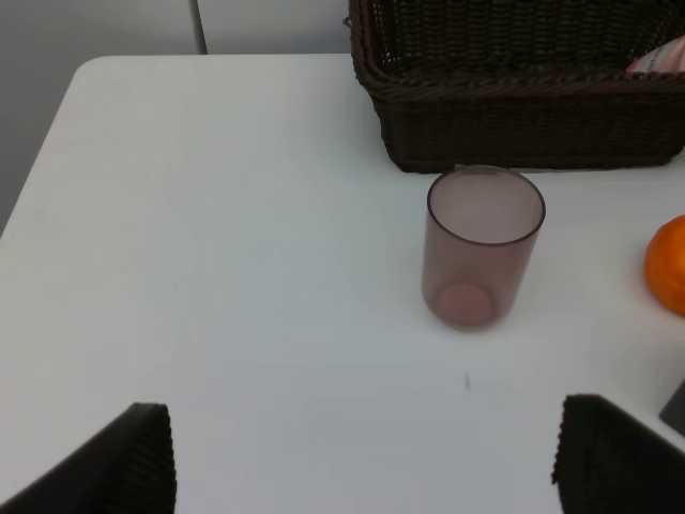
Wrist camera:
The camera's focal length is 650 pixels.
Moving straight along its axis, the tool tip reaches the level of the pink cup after 234 millimeters.
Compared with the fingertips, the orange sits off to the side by 209 millimeters to the right.
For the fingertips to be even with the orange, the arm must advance 292 millimeters.
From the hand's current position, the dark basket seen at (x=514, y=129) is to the right.
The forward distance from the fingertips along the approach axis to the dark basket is 389 millimeters.
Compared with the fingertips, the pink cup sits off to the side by 73 millimeters to the right.
